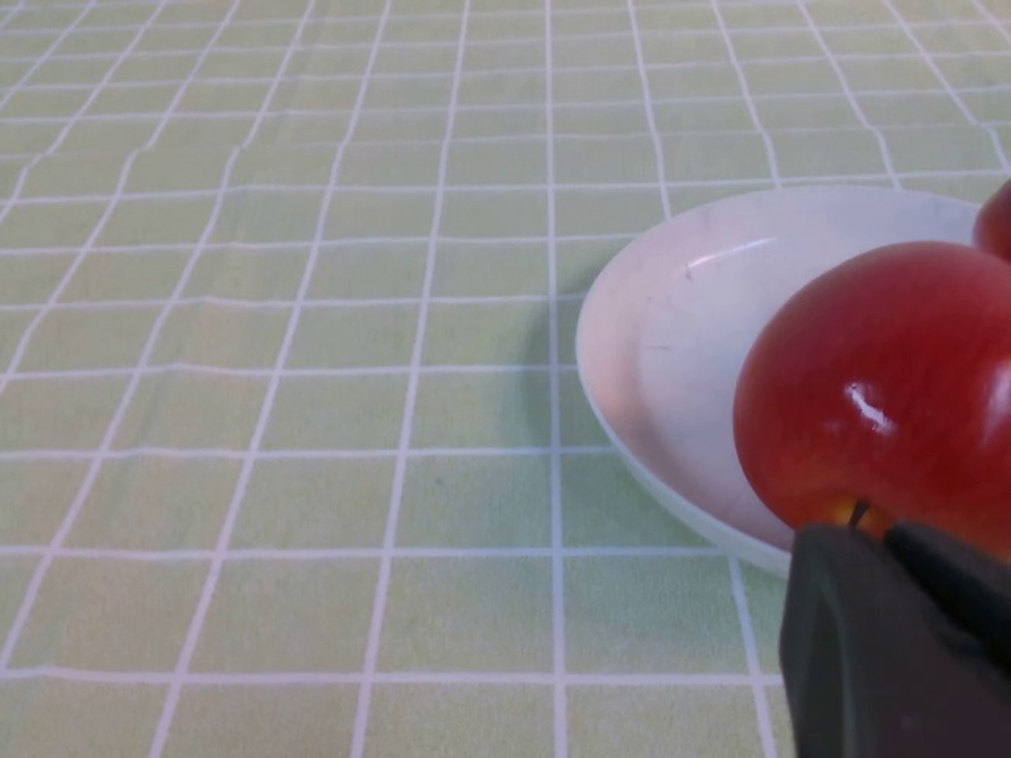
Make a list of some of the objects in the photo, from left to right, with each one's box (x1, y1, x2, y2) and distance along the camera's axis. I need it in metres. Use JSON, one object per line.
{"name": "white plate", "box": [577, 186, 978, 576], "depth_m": 0.337}
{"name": "red apple", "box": [733, 242, 1011, 559], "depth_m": 0.215}
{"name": "red apple", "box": [973, 180, 1011, 262], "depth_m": 0.275}

